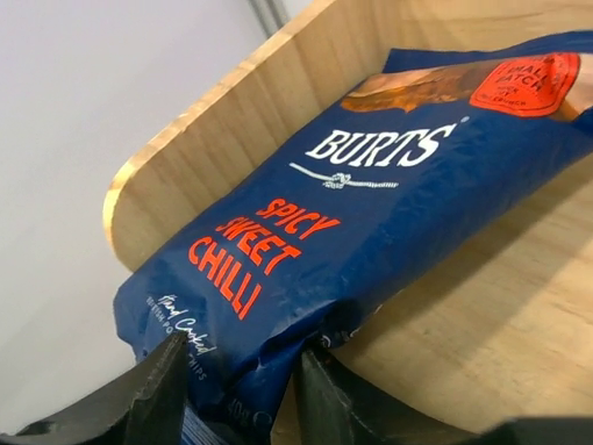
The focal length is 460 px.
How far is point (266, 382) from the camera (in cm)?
12.3
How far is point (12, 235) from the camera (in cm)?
60.7
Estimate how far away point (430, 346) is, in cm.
14.3
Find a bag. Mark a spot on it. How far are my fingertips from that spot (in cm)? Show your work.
Where the fingertips would meet: pixel (238, 342), depth ≈ 14.9 cm
Bag: pixel (447, 137), depth ≈ 14.0 cm
Forward = object depth - fingertip depth = 14.0 - 14.9 = -0.9 cm
Right of the fingertips ≈ 6.5 cm
Down from the fingertips ≈ -6.4 cm
Total distance = sqrt(forward^2 + right^2 + down^2) = sqrt((-0.9)^2 + 6.5^2 + (-6.4)^2) = 9.2 cm
